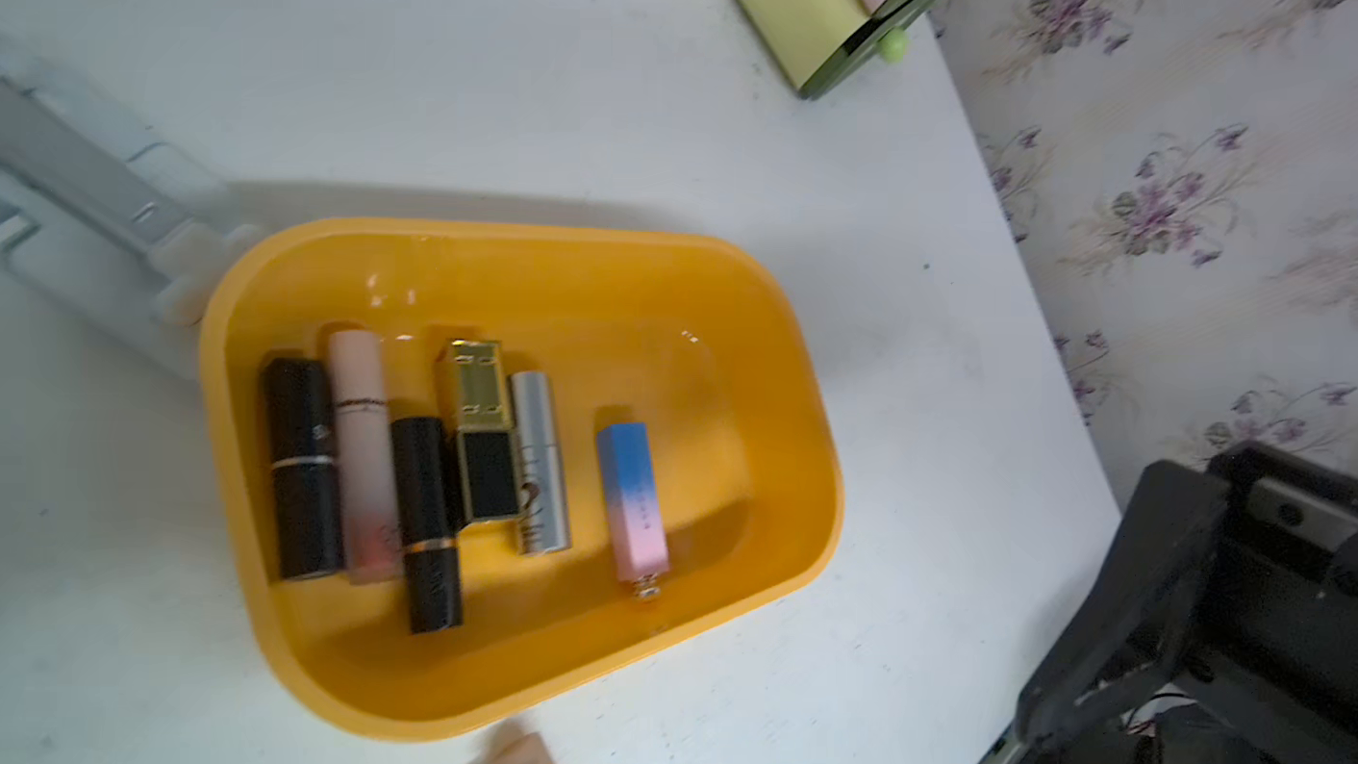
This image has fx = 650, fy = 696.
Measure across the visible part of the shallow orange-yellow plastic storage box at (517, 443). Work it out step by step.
Real size ~ 25.0 cm
Edges: (228, 519), (811, 367)
Apparent size = sqrt((811 - 228)**2 + (519 - 367)**2) = 602 px
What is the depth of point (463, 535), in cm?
27.6
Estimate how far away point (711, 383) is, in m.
0.376
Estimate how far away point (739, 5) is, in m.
0.480
